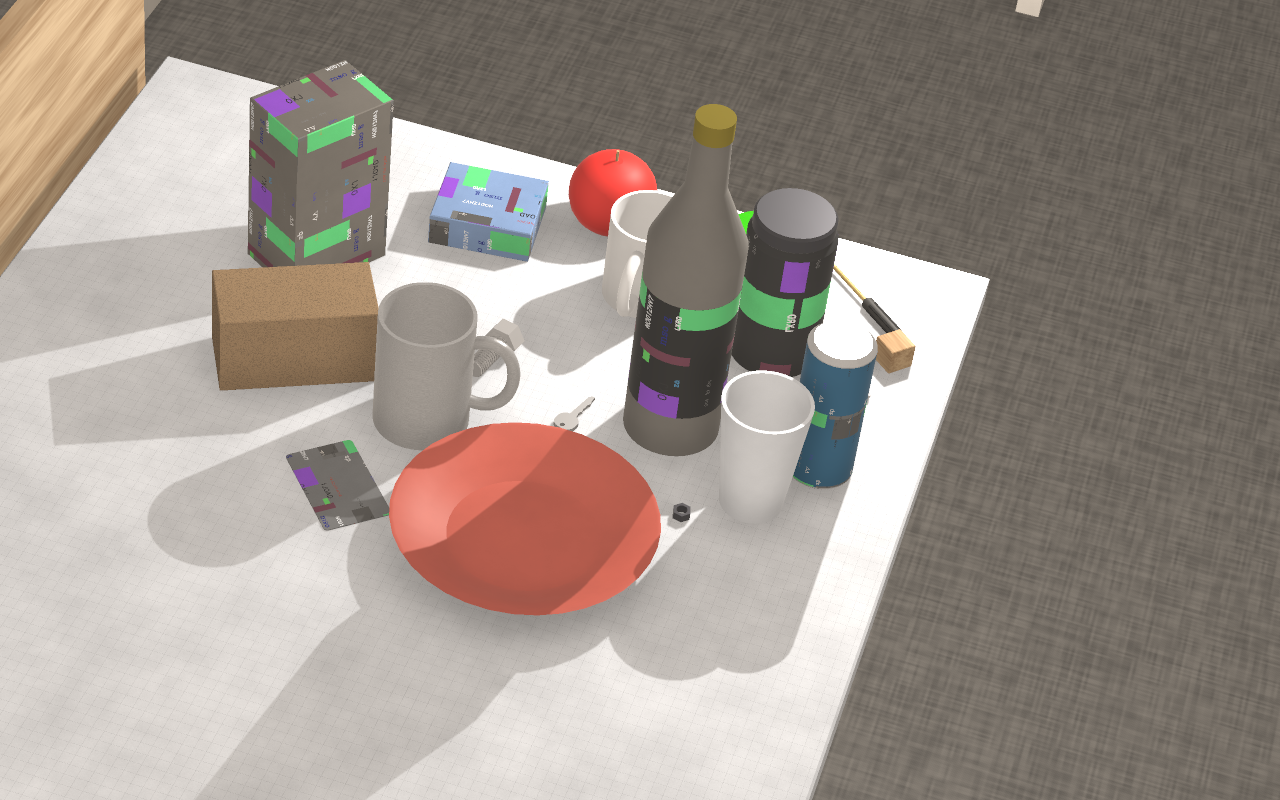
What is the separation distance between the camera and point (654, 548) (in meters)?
2.17

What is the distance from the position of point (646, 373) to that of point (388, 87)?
1464 millimetres

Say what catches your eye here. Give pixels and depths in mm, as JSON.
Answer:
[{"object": "can", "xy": [835, 401], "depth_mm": 2205}, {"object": "box", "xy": [319, 170], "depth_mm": 2307}]

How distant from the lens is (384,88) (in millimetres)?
3620

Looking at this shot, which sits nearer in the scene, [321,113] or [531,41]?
[321,113]

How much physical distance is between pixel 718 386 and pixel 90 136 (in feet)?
2.13

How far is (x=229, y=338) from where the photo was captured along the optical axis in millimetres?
2251

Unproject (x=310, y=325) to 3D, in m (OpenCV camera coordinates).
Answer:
(-0.253, -0.057, 2.258)

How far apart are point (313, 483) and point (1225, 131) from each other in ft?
6.07

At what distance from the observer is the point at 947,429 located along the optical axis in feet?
10.70

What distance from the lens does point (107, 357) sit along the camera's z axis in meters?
2.30

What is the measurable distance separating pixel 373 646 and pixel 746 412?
1.120 feet

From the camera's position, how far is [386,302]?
2.23 meters

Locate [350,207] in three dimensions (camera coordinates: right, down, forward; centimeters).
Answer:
(-23.2, -15.4, 235.9)

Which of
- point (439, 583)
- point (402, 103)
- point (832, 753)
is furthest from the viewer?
point (402, 103)

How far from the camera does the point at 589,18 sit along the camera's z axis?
377.4 cm

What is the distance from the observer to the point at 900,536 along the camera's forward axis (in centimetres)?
224.8

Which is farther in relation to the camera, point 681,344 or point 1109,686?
point 1109,686
